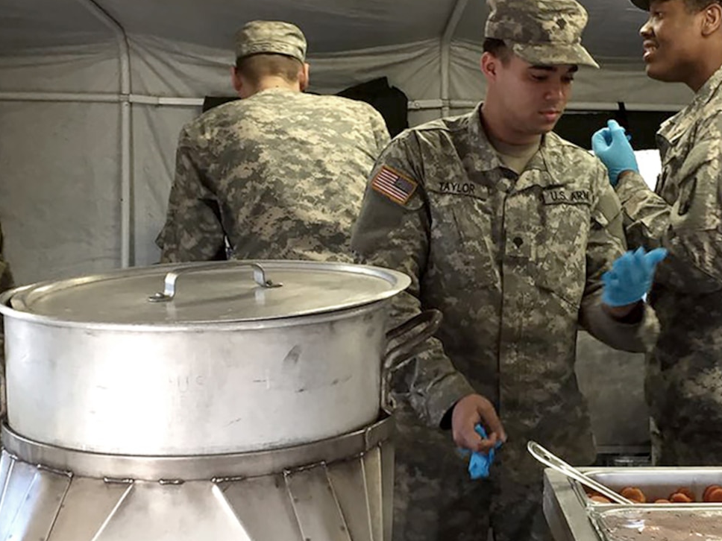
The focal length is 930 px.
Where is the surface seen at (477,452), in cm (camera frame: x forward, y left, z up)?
(162, -20, -32)

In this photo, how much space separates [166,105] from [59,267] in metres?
1.04

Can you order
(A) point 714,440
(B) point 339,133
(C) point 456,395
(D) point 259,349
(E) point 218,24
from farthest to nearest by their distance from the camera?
(E) point 218,24
(B) point 339,133
(A) point 714,440
(C) point 456,395
(D) point 259,349

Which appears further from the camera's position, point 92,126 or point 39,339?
point 92,126

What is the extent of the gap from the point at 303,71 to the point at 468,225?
48.7 inches

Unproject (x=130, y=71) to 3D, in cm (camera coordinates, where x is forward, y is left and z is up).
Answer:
(466, 113, 98)

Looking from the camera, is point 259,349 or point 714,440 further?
point 714,440

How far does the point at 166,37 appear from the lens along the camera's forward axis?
4.54m

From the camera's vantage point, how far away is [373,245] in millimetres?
1979

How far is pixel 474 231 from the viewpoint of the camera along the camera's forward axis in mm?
1978

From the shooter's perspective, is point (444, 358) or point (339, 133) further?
point (339, 133)

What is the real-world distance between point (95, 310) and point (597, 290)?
1.34 m

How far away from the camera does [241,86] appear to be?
3000mm

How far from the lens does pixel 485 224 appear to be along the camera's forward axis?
1992mm

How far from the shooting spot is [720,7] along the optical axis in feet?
7.15

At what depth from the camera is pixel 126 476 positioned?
0.88 m

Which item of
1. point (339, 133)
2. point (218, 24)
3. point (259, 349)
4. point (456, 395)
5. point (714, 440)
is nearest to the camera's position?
point (259, 349)

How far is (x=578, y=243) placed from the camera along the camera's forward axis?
203cm

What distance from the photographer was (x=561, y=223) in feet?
6.61

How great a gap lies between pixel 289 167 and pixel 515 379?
40.6 inches

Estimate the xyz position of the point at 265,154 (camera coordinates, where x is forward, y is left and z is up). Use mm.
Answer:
(2694, 274, 332)

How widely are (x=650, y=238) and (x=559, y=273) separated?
10.7 inches

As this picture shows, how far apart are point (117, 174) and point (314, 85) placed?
111 centimetres
